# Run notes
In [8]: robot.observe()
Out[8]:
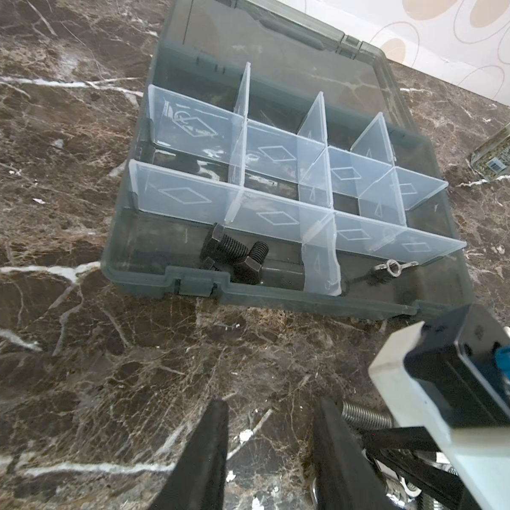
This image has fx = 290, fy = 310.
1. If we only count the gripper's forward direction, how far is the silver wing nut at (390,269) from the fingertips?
Still 18.3 cm.
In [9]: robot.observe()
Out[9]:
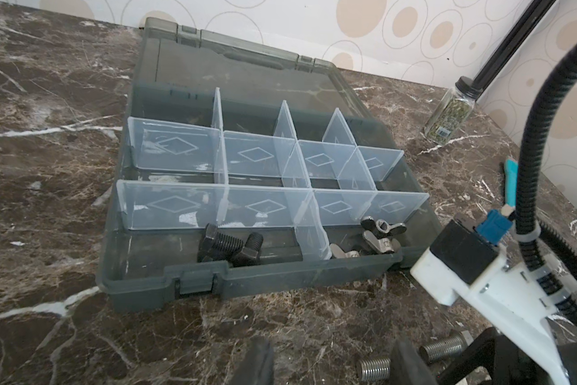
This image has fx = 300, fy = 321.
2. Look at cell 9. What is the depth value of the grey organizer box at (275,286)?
About 24.3 cm.
